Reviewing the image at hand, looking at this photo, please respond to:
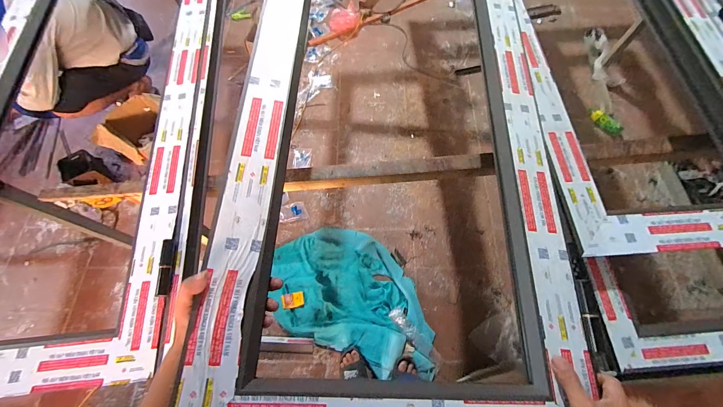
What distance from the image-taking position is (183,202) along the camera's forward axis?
2.102 ft

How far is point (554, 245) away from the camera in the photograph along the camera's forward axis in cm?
52.1

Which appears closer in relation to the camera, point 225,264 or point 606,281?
point 225,264

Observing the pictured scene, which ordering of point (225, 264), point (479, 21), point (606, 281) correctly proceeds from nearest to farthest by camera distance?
point (225, 264) → point (606, 281) → point (479, 21)

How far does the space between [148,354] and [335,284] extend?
94.3 centimetres

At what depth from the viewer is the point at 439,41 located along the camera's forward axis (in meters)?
2.039

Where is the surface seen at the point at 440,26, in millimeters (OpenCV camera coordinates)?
(540, -1203, 2089)

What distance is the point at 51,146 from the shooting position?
1.680 meters

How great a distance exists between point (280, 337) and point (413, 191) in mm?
948

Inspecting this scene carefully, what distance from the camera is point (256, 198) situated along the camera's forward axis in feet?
1.561

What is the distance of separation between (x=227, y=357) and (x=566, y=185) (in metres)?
0.666

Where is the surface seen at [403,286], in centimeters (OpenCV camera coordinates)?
(19.4, 37.9, 140.2)

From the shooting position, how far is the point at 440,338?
53.10 inches

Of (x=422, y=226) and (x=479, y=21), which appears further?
(x=422, y=226)

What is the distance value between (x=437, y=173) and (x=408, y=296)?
0.807 meters

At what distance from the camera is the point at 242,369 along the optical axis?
1.284 feet

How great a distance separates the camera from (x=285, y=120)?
0.542m

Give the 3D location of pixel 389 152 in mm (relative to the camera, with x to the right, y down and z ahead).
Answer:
(158, -289, 1724)

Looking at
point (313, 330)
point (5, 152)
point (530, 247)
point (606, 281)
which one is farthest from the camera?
point (5, 152)

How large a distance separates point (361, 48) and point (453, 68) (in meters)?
0.612

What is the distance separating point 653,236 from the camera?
1.893ft

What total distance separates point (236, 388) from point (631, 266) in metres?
1.830

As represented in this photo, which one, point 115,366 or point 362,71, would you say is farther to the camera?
point 362,71
